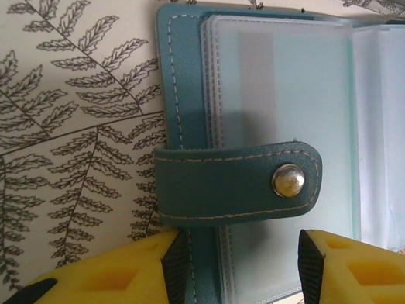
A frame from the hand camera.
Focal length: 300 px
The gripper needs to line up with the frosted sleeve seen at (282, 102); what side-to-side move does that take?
Right 13 millimeters

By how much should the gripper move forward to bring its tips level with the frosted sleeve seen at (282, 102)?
About 25 millimeters

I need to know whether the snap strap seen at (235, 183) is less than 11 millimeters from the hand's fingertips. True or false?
False

